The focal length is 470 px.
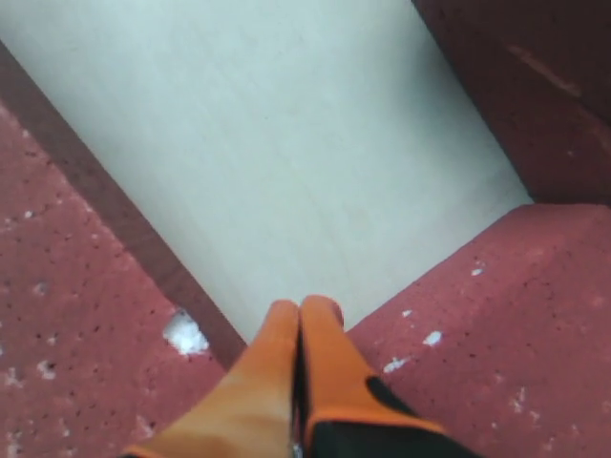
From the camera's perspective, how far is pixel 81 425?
11.8 cm

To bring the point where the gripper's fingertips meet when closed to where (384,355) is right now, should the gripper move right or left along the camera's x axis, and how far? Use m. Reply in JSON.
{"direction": "right", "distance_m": 0.024}

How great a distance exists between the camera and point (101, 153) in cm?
16.4

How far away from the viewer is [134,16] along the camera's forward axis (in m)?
0.163

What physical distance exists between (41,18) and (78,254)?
0.299 ft

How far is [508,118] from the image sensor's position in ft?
0.560

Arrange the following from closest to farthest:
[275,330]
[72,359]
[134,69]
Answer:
[275,330]
[72,359]
[134,69]

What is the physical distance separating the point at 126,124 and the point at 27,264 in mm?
64

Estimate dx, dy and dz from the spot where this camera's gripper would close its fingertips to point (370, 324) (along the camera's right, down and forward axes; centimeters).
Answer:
(2.4, 0.9, 4.4)

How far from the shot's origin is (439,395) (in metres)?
0.131

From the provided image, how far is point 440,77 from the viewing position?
180 mm

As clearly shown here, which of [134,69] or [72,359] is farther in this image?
[134,69]

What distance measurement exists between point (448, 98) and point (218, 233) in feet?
0.329

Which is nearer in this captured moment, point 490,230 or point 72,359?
point 72,359

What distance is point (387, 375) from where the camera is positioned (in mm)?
130

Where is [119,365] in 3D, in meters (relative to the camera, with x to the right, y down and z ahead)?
(-0.046, 0.040, 0.119)

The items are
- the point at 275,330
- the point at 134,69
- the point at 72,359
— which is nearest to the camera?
the point at 275,330

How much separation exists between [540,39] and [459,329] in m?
0.085

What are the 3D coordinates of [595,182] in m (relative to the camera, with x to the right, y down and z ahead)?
(0.091, -0.008, 0.149)

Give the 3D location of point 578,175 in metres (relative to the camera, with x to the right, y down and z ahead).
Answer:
(0.089, -0.011, 0.154)

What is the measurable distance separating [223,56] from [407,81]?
6.9 centimetres

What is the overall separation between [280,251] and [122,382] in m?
0.070

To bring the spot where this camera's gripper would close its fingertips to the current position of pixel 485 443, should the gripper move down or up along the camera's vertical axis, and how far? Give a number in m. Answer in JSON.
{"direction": "down", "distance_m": 0.034}

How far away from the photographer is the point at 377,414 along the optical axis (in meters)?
0.070

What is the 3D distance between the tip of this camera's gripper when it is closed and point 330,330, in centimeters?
2.5

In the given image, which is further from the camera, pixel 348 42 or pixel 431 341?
pixel 348 42

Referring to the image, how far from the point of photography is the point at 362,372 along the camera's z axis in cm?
8.3
